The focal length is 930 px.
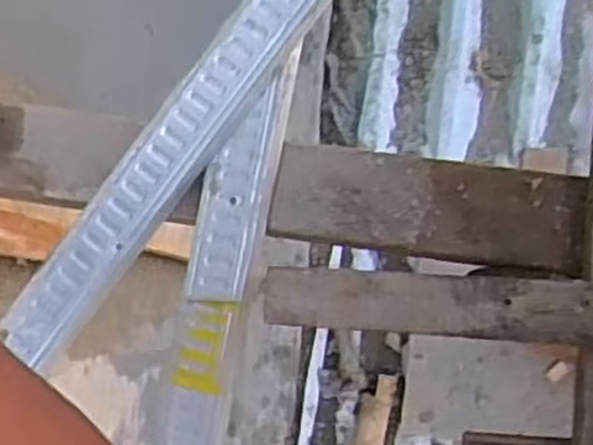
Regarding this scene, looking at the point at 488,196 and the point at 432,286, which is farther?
the point at 488,196

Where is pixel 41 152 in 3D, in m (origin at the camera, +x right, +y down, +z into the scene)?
(-0.153, -0.042, 0.554)

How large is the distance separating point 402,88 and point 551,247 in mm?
1704

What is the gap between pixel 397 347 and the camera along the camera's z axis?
2.288 m

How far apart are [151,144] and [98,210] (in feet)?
0.152

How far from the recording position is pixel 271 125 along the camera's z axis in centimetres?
51.9

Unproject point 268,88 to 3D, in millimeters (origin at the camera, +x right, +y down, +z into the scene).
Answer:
(-16, -73, 516)

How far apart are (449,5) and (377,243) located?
171.9 cm

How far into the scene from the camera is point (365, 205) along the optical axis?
530 millimetres

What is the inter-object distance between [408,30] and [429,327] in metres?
1.779

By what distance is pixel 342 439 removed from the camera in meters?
2.265

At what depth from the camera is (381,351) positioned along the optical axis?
2.302 m

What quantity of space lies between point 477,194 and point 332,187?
0.080 m

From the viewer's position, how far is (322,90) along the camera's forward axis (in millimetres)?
2180

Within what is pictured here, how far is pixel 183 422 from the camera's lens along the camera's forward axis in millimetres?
501

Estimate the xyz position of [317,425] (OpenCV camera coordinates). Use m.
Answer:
(0.051, 0.505, 2.288)

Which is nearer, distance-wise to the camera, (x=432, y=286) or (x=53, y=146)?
(x=432, y=286)

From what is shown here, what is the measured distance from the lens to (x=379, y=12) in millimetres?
2156

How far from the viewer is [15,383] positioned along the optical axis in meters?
0.286

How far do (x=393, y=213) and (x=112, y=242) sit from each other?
15.7 cm
